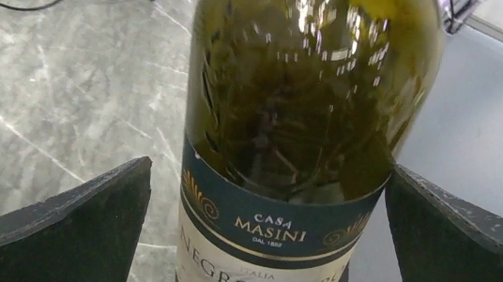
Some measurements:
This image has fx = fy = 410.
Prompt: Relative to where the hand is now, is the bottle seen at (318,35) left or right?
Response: My answer: right.

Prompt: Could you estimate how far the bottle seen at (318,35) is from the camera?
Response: Somewhere near 9.2 centimetres.

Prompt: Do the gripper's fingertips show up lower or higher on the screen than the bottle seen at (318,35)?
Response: The gripper's fingertips are lower in the photo.

